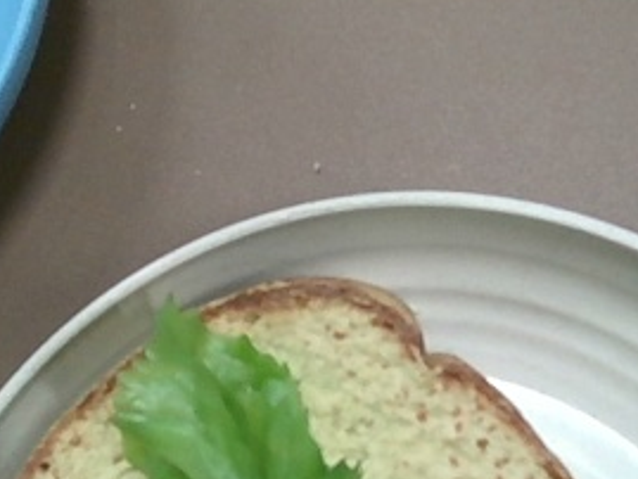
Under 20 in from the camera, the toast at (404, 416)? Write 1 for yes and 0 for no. 1
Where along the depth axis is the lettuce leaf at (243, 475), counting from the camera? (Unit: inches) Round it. 6 in.
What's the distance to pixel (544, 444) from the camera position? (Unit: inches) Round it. 7 in.
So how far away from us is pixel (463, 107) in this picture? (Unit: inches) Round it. 9 in.
